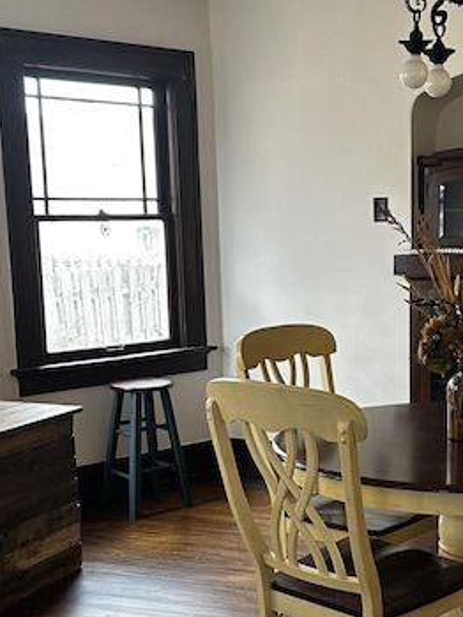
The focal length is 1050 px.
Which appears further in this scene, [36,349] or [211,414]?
[36,349]

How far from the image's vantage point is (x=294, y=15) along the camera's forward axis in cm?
558

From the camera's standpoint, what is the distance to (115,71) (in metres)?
5.35

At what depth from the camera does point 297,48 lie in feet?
18.3

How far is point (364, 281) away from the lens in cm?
551

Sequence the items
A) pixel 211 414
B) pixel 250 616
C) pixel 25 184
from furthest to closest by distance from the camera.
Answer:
pixel 25 184
pixel 250 616
pixel 211 414

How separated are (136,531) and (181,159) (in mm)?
2005

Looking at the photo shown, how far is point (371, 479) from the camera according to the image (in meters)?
2.65

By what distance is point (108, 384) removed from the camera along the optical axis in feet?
17.5

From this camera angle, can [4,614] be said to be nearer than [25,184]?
Yes

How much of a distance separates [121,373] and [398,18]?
2.27m

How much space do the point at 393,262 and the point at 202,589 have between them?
2149 mm

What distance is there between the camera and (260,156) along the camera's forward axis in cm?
573

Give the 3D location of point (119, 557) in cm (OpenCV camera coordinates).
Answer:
(-48, 107, 447)

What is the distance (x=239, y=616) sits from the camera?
372 centimetres

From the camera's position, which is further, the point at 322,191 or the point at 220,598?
the point at 322,191

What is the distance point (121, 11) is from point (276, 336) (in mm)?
2300

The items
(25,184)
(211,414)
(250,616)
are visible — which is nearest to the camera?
(211,414)

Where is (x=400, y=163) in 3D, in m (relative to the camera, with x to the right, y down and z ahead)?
(0.87, -0.74, 5.39)

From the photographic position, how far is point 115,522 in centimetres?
502

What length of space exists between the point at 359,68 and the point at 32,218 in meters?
1.82

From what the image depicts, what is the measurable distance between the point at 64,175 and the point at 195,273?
90 cm

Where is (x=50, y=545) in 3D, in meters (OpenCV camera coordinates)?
(-0.72, 0.94, 4.17)
